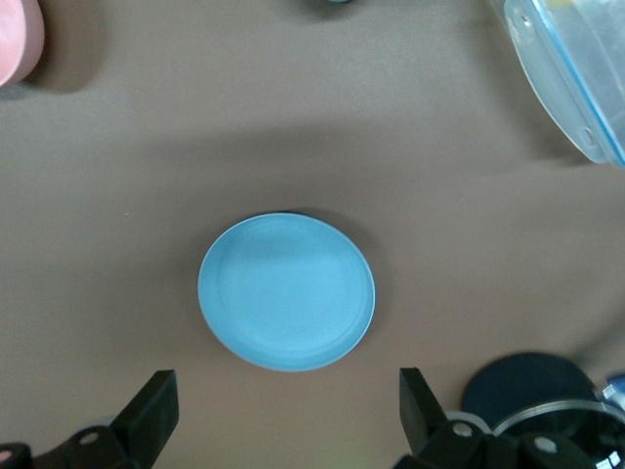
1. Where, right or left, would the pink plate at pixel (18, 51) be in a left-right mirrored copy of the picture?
Right.
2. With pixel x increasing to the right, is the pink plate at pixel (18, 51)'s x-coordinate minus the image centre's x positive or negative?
Negative.
